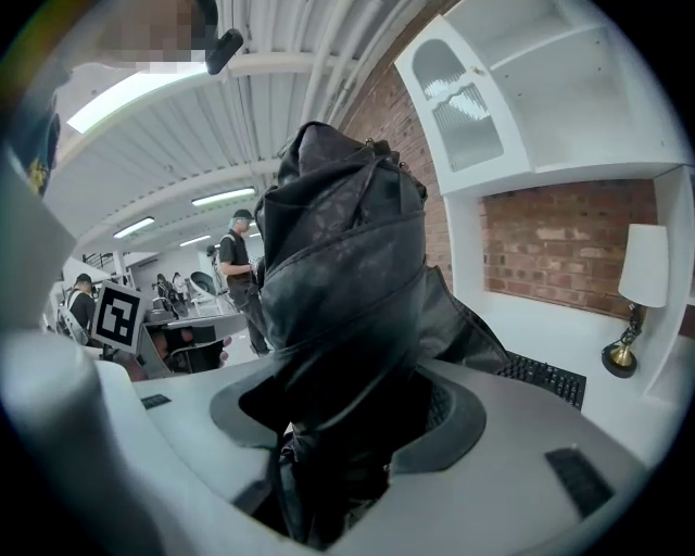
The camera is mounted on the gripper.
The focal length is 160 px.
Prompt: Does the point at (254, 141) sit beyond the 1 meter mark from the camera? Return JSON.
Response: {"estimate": true}

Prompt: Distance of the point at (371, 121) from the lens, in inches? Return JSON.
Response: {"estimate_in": 41.8}

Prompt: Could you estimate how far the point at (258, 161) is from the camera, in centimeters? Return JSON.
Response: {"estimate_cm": 231.6}

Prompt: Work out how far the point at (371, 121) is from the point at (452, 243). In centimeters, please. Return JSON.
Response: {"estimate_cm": 128.3}

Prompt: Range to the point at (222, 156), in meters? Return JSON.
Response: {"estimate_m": 1.830}

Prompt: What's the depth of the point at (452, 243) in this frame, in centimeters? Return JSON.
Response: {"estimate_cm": 52.7}

